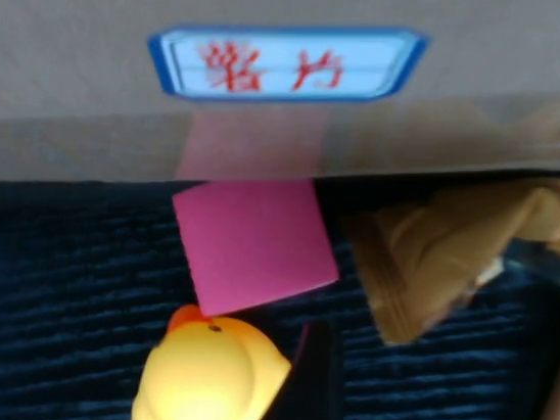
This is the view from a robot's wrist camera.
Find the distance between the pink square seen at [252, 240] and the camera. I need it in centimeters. Roughly 15.9 cm
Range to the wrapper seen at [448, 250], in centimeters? Roughly 15.9 cm
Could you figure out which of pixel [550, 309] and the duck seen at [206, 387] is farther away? Pixel [550, 309]
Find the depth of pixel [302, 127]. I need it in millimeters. Roughly 115 mm
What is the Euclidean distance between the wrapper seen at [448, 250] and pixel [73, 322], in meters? Roughly 0.113 m
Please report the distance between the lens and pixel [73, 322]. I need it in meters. Roughly 0.189 m
